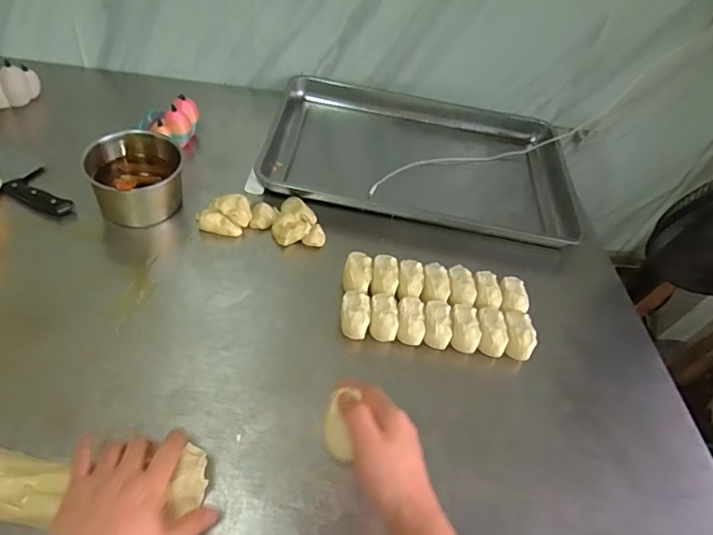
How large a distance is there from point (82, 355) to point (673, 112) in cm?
132.4

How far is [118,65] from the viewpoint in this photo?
1.128 m

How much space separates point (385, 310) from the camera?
713 mm

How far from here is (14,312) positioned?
664 millimetres

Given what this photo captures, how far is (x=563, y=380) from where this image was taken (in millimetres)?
738

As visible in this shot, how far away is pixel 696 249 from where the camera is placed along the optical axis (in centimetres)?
85.3

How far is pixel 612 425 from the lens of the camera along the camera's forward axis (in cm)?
68.9

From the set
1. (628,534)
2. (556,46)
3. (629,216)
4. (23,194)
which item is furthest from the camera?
(629,216)

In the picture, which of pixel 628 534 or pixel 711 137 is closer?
pixel 628 534

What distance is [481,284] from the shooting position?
778mm

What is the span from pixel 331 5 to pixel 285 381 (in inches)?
31.13

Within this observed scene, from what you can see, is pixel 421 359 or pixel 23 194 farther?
pixel 23 194

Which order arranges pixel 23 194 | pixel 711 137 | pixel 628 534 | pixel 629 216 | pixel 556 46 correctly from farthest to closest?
pixel 629 216, pixel 711 137, pixel 556 46, pixel 23 194, pixel 628 534

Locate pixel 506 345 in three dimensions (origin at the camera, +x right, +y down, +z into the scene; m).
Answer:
(0.216, 0.113, 0.720)

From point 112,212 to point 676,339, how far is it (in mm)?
1477

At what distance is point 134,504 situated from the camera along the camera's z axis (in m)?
0.432

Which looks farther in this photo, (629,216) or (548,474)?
(629,216)

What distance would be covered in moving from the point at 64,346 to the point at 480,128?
0.981 metres

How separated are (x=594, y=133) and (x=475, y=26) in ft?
1.327

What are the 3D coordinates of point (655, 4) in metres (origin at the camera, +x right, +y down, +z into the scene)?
(0.584, -0.518, 1.000)

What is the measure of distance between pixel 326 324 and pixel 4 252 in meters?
0.554

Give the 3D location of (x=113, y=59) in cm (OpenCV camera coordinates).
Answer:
(-58.6, -50.1, 111.5)

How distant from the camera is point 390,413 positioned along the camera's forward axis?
0.475 meters
